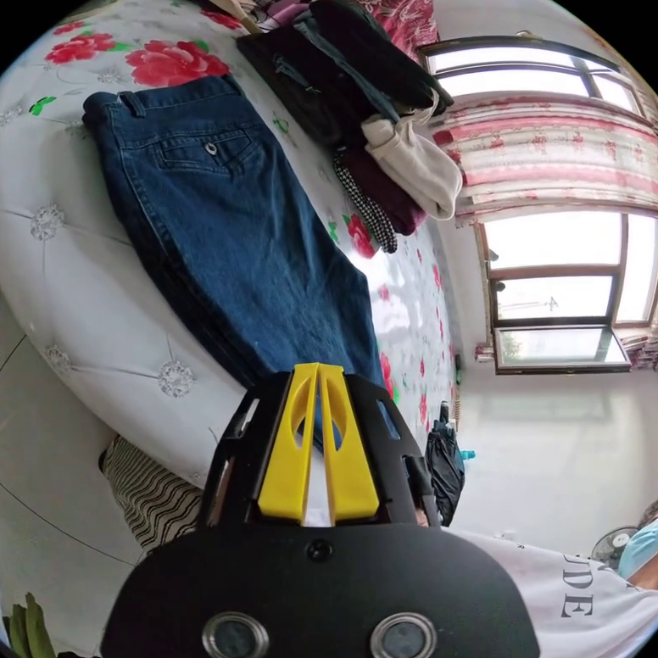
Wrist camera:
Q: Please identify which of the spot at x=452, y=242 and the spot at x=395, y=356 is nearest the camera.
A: The spot at x=395, y=356 is closer.
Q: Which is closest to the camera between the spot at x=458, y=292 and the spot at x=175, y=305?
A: The spot at x=175, y=305 sits closer.
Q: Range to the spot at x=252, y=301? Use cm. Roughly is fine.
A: The spot at x=252, y=301 sits about 26 centimeters away.
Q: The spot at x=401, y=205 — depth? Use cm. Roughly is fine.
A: Looks like 52 centimeters.
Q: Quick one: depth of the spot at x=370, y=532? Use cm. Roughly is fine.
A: Estimated at 4 centimeters.
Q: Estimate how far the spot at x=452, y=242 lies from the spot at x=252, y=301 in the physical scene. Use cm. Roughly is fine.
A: Best guess: 200 centimeters.
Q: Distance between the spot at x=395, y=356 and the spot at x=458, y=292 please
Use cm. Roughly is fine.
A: Somewhere around 173 centimeters.
